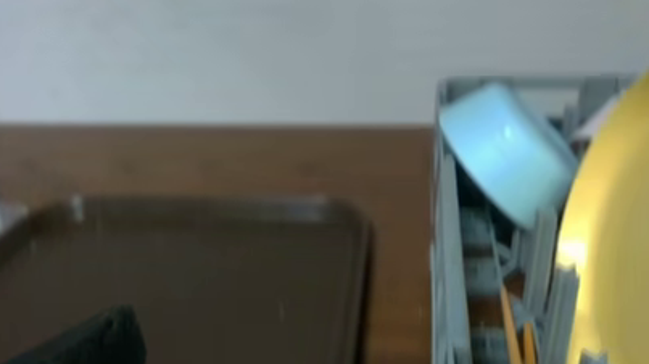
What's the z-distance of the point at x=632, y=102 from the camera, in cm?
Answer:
The distance between the lens and the point at x=632, y=102 is 26.7 cm.
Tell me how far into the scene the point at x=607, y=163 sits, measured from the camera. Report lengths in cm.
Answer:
The point at x=607, y=163 is at a depth of 29.0 cm.
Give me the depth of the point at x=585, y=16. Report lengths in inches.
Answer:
The point at x=585, y=16 appears at a camera distance of 20.2 in.
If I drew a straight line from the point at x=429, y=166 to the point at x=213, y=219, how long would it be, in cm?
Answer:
The point at x=429, y=166 and the point at x=213, y=219 are 21.3 cm apart.
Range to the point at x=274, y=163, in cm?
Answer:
The estimated depth of the point at x=274, y=163 from the camera is 55.6 cm.
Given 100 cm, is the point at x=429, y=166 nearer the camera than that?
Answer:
yes
